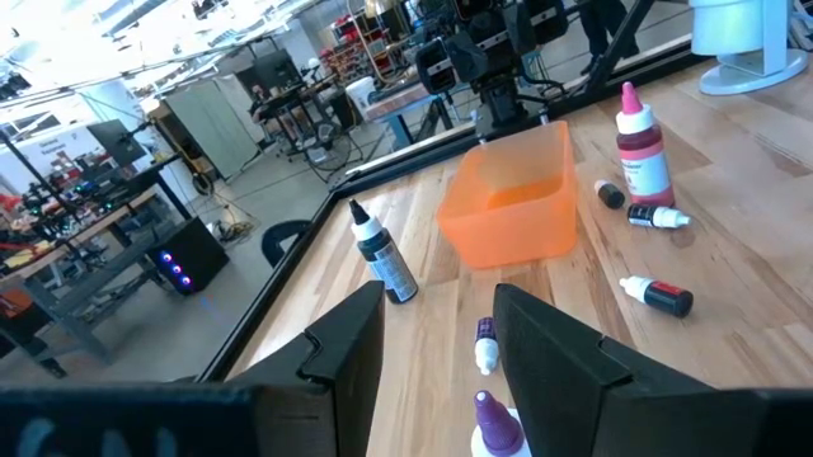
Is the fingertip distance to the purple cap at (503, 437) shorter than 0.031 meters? No
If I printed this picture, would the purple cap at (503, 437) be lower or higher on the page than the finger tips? Lower
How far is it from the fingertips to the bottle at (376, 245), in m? Approx. 0.30 meters
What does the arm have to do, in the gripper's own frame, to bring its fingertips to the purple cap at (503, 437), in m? Right 0.02 meters / down 0.06 meters / forward 0.01 meters
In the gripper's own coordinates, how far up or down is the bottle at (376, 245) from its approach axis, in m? Down 0.10 meters
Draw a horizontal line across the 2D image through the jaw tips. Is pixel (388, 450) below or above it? Below
